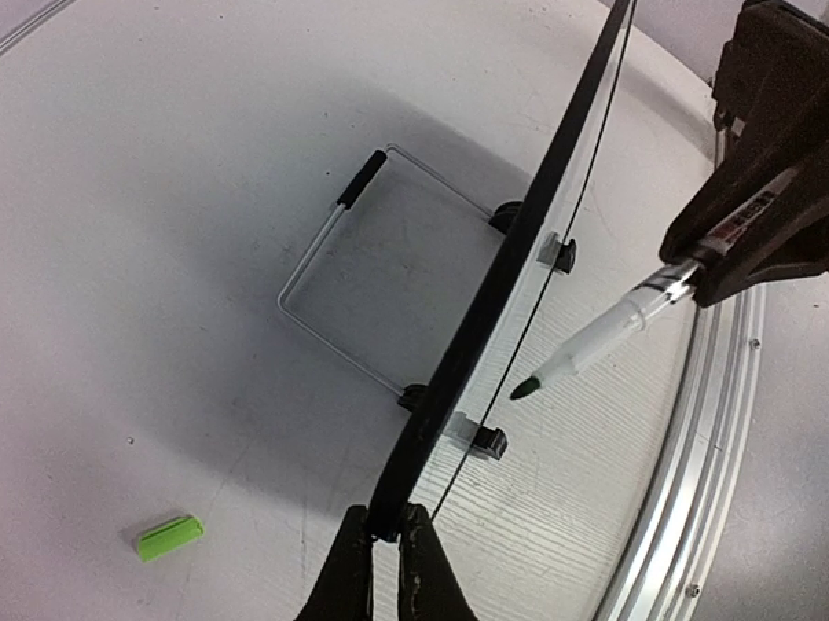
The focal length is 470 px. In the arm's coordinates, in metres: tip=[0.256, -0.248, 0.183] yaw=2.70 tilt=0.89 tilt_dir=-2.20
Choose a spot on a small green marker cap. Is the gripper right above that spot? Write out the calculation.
Small green marker cap: at (172, 535)
Where the gripper would land: (324, 495)
Error right in the picture ≈ -0.090 m
Error up in the picture ≈ -0.032 m
Picture right, in the arm's axes = (cos(yaw), sin(yaw)) = (cos(2.70), sin(2.70)) = (-0.904, 0.427)
Picture up, in the arm's axes = (-sin(yaw), cos(yaw)) = (-0.427, -0.904)
Move = error right · picture right + error up · picture up = -0.090 · (-0.904, 0.427) + (-0.032) · (-0.427, -0.904) = (0.095, -0.010) m
Target = tip + move = (0.256, -0.248) + (0.095, -0.010) = (0.351, -0.258) m
Distance to move = √(0.095² + (-0.010)²) = 0.096 m
Lined up (within 0.02 m)? 0.096 ≥ 0.02, so no
